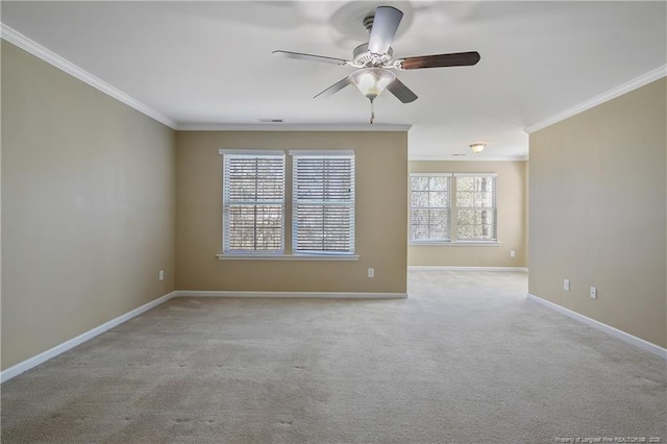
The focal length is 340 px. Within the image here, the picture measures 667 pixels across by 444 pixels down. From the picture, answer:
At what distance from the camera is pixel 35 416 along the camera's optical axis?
80.8 inches

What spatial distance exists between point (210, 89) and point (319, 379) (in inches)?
117

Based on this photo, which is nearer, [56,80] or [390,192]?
[56,80]

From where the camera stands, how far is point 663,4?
6.81ft

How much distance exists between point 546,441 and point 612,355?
1.73 metres

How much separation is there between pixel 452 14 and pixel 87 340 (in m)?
4.09

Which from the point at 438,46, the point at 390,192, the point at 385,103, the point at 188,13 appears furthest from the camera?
the point at 390,192

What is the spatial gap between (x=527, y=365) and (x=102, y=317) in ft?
13.1

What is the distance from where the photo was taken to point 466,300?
497cm

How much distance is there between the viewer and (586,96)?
371cm

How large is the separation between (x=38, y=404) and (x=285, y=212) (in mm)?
3399

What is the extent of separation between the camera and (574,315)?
4121mm

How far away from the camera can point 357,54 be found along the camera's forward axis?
2414 millimetres

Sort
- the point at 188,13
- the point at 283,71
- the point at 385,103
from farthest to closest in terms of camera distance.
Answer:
the point at 385,103 > the point at 283,71 > the point at 188,13

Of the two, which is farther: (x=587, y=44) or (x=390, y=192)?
(x=390, y=192)

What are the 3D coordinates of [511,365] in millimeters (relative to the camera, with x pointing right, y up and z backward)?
(1441, -1162, -2791)

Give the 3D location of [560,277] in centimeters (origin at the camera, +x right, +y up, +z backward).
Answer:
(293, -72, -445)

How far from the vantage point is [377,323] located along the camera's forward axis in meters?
3.87

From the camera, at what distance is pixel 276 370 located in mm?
2680

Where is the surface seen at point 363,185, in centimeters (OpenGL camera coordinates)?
(44, 54, -506)

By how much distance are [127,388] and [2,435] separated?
0.64 m

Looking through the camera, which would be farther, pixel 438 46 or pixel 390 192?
pixel 390 192

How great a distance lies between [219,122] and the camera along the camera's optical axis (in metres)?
4.89
